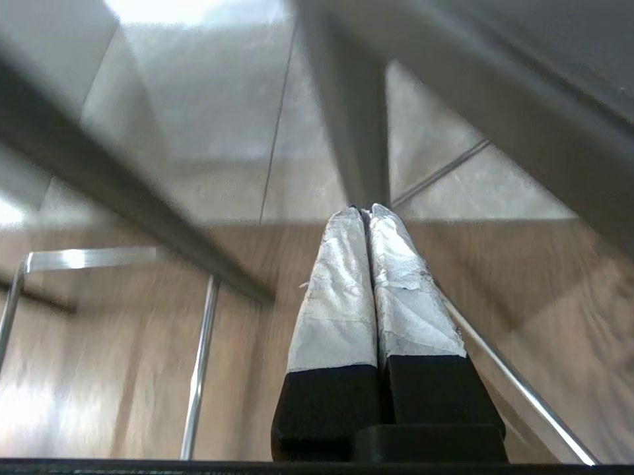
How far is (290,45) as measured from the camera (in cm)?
94.9

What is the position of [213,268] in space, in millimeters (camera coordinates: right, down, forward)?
(-128, 40, 536)

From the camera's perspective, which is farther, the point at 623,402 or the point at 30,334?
the point at 30,334

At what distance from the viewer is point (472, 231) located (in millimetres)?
671

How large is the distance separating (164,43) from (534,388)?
1.04m

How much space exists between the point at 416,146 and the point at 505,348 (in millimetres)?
370

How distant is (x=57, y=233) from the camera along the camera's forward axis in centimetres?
83.8

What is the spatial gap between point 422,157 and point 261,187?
11.52 inches

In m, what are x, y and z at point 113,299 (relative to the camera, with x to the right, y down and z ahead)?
(-0.352, 0.109, 0.745)

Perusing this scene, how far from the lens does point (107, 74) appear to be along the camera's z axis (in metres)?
1.02

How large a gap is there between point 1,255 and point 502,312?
92.4 centimetres

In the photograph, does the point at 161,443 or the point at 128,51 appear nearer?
the point at 161,443

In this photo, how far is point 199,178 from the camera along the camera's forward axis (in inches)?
32.40

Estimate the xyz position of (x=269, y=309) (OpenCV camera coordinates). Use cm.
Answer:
(-7.5, 11.5, 68.4)

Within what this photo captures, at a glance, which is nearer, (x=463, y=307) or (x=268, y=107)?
(x=463, y=307)

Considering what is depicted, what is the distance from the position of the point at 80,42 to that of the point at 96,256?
0.58m

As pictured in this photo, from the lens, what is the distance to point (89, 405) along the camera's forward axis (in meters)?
0.68

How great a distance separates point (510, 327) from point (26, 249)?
34.77 inches

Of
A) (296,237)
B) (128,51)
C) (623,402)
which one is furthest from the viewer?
(128,51)

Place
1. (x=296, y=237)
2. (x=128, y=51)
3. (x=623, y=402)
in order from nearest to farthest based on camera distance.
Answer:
(x=623, y=402) → (x=296, y=237) → (x=128, y=51)

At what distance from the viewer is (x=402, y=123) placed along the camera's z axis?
2.589 ft

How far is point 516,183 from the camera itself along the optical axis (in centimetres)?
69.3

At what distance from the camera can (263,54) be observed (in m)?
0.94
